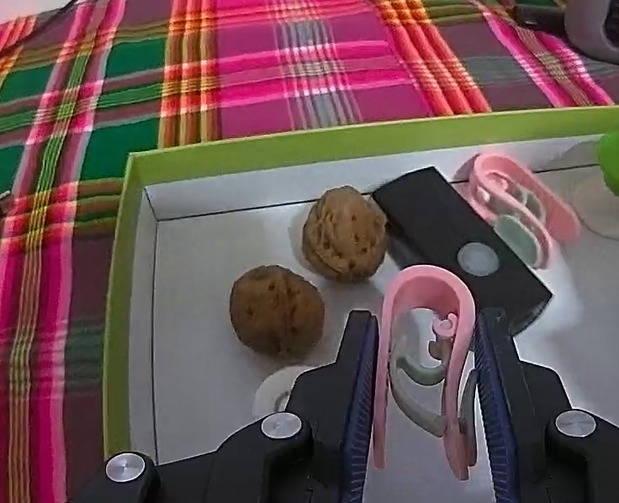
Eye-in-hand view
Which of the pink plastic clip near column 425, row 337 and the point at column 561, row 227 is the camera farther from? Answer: the point at column 561, row 227
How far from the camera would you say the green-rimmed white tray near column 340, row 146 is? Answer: 0.178 metres
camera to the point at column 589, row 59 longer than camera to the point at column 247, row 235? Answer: yes
